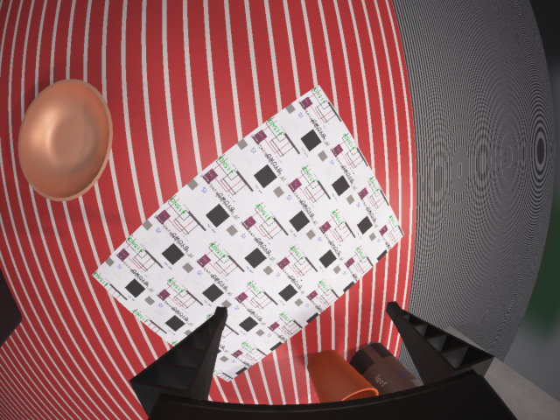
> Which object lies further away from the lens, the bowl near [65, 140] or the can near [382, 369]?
The can, it's more distant.
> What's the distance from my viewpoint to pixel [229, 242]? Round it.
Maybe 0.24 metres.
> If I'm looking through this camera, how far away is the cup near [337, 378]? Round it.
Its depth is about 0.25 metres.
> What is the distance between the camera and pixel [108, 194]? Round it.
Depth: 0.20 metres.
